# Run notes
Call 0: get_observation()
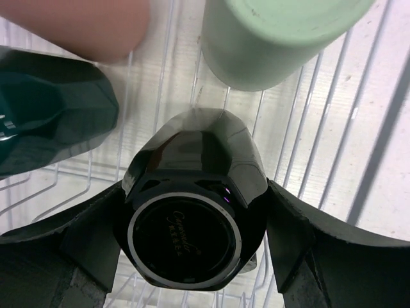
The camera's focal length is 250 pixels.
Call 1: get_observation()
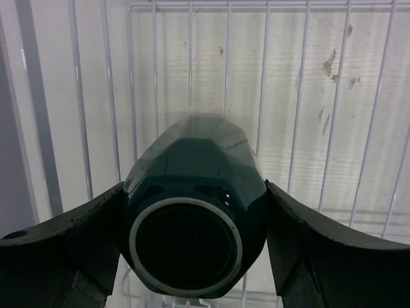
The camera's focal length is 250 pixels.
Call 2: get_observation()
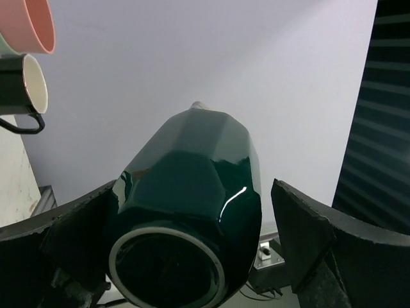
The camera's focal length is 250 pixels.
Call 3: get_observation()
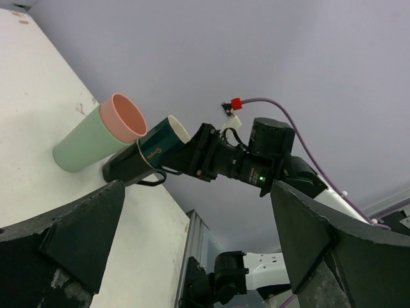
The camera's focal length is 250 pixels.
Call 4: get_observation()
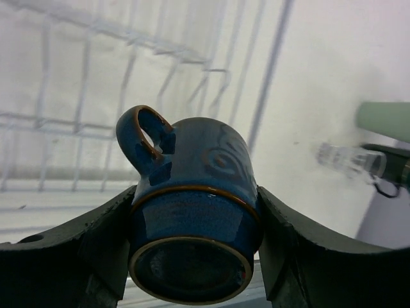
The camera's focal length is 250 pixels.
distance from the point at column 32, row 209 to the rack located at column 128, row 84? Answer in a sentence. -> The point at column 32, row 209 and the rack located at column 128, row 84 are 17.4 centimetres apart.
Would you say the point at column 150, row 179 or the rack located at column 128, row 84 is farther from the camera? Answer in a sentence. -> Between the rack located at column 128, row 84 and the point at column 150, row 179, the one that lies farther from the camera is the rack located at column 128, row 84.
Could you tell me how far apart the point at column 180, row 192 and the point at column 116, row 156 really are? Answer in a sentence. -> From the point at column 180, row 192 to the point at column 116, row 156 it is 22.3 centimetres.
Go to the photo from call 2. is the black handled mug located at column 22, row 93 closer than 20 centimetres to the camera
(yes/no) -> No
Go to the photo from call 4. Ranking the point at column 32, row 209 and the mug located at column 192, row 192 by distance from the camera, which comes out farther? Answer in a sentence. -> Between the mug located at column 192, row 192 and the point at column 32, row 209, the one that lies farther from the camera is the point at column 32, row 209.
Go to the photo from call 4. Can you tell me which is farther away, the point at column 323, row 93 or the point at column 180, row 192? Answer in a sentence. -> When the point at column 323, row 93 and the point at column 180, row 192 are compared by camera distance, the farther is the point at column 323, row 93.
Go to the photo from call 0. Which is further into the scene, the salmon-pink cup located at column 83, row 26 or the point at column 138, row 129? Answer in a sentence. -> Between the salmon-pink cup located at column 83, row 26 and the point at column 138, row 129, the one lying at greater depth is the point at column 138, row 129.
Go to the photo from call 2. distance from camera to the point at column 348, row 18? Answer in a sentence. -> The picture puts the point at column 348, row 18 at a depth of 69.3 centimetres.
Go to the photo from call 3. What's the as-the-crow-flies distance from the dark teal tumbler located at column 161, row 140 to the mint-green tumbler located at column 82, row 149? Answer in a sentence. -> Between the dark teal tumbler located at column 161, row 140 and the mint-green tumbler located at column 82, row 149, the distance is 14.2 centimetres.
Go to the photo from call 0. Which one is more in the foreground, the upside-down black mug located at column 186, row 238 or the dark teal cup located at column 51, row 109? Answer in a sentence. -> For the upside-down black mug located at column 186, row 238 versus the dark teal cup located at column 51, row 109, closer to the camera is the upside-down black mug.
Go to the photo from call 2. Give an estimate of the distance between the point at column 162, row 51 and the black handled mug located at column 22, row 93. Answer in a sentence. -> The 3D distance between the point at column 162, row 51 and the black handled mug located at column 22, row 93 comes to 34.9 centimetres.
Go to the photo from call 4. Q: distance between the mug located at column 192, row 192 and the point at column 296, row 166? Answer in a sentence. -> The distance from the mug located at column 192, row 192 to the point at column 296, row 166 is 44.3 centimetres.
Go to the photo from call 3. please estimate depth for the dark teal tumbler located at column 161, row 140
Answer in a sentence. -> The distance between the camera and the dark teal tumbler located at column 161, row 140 comes out to 49.0 centimetres.
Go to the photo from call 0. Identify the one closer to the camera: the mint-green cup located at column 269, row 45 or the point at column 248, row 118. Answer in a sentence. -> Out of the mint-green cup located at column 269, row 45 and the point at column 248, row 118, closest to the camera is the mint-green cup located at column 269, row 45.
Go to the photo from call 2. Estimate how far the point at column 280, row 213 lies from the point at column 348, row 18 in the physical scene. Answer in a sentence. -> From the point at column 348, row 18 to the point at column 280, row 213 it is 78.3 centimetres.
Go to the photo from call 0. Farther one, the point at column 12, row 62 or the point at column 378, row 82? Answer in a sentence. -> Between the point at column 12, row 62 and the point at column 378, row 82, the object deeper in the scene is the point at column 378, row 82.
